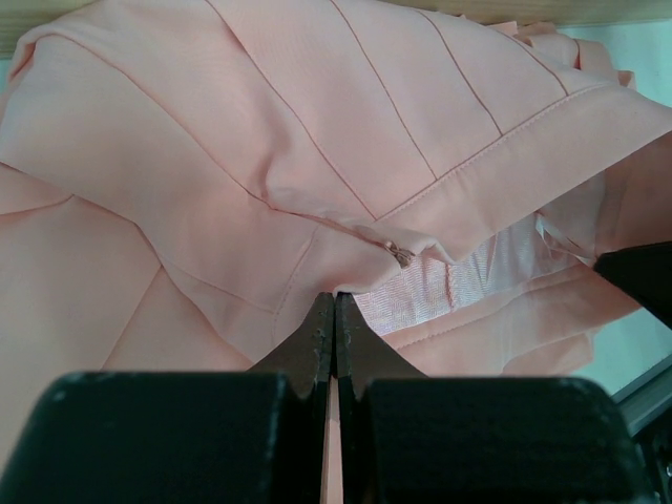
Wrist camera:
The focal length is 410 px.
depth of the spot at pixel (x=201, y=277) 7.1 inches
What's the depth of the spot at pixel (x=61, y=230) in this frame? 7.0 inches
The spot at pixel (x=589, y=308) farther than the spot at pixel (x=547, y=165) by? 3.1 inches
Could you estimate how far the spot at pixel (x=617, y=25) is from the camera? 14.5 inches
Work out how far the spot at pixel (x=582, y=197) is from the camera's viewpoint. 9.8 inches
I'm wondering how far the spot at pixel (x=201, y=277) is from the spot at pixel (x=582, y=197). 8.9 inches
